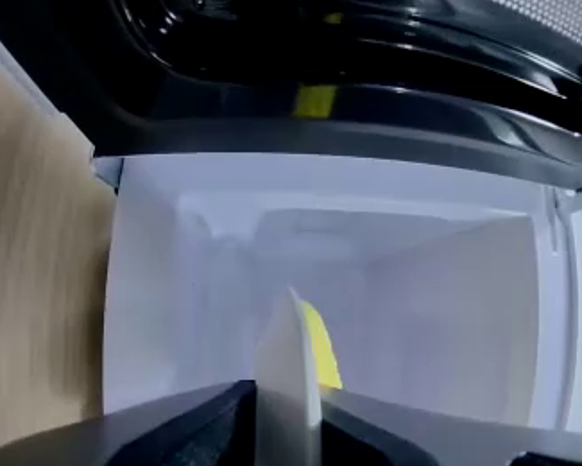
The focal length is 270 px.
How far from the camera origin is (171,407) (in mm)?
71

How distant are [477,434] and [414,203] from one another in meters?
0.108

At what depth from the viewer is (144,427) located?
0.186ft

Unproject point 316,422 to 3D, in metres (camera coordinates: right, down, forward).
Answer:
(0.009, 0.060, 0.075)

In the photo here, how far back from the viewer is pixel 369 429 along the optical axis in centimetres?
6.3

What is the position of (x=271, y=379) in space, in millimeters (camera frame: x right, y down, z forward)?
(-7, 58, 98)

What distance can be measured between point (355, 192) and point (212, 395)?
0.356 ft

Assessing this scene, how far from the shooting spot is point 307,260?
0.990ft

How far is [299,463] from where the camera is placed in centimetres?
7.1

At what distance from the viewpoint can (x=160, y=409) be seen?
0.226 feet

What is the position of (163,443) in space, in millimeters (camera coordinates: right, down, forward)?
(-30, 52, 51)

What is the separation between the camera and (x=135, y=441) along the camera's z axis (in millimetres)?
49

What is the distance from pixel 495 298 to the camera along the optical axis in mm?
166

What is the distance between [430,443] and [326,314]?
0.811 feet

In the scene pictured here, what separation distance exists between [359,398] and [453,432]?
3.4cm

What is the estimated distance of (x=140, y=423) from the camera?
0.059m
